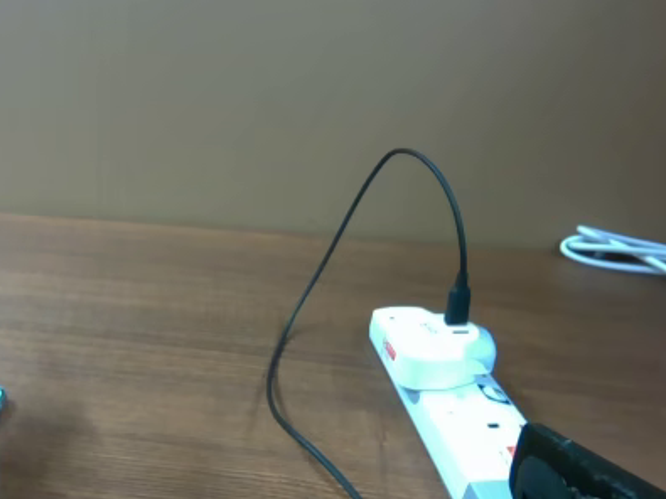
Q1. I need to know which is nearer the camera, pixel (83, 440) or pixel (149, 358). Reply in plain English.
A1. Should be pixel (83, 440).

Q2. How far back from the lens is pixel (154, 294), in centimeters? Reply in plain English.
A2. About 48.6 centimeters from the camera.

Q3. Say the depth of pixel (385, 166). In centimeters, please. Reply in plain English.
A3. Maybe 62.7 centimeters.

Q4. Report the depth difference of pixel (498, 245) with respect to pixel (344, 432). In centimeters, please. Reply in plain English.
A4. Approximately 31.3 centimeters.

